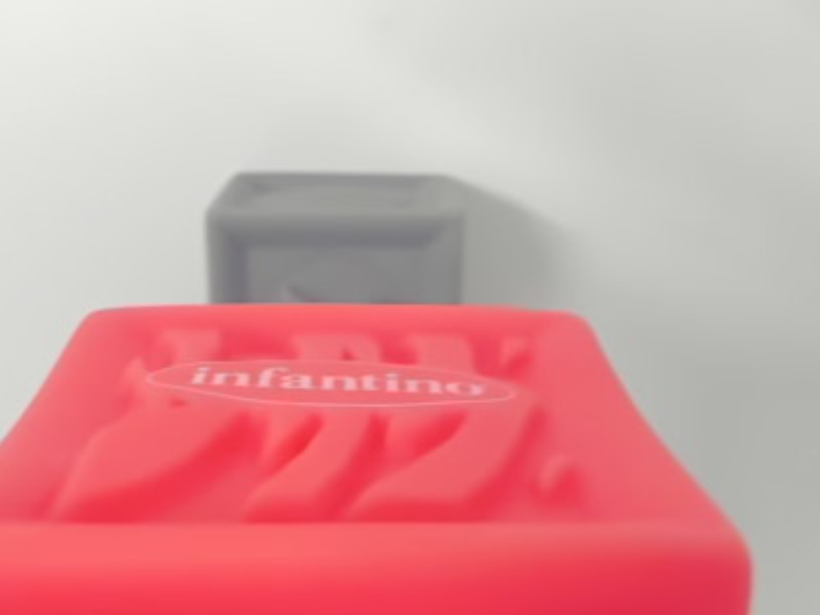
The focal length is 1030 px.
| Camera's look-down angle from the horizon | 74 deg |
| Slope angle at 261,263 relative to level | 2 deg |
